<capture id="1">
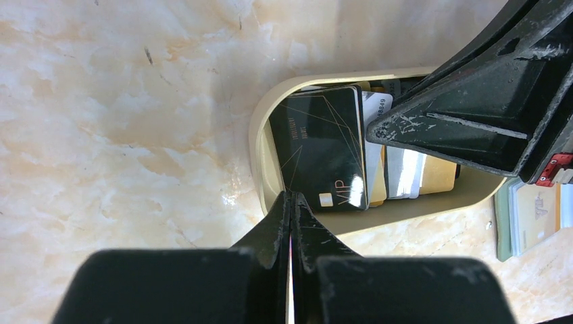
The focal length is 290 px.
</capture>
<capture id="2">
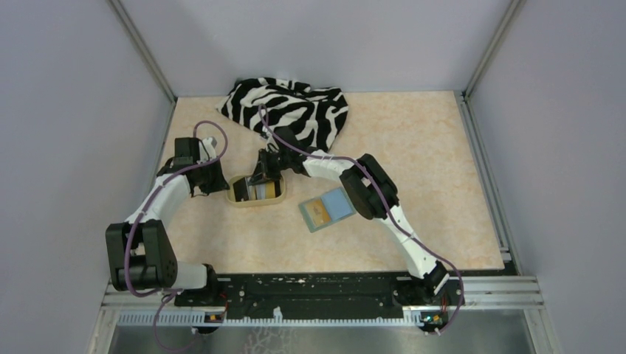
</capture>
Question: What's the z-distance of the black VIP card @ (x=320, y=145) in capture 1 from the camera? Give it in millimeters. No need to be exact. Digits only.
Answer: 184

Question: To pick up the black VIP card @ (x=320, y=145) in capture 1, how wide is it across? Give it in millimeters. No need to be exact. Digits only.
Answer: 55

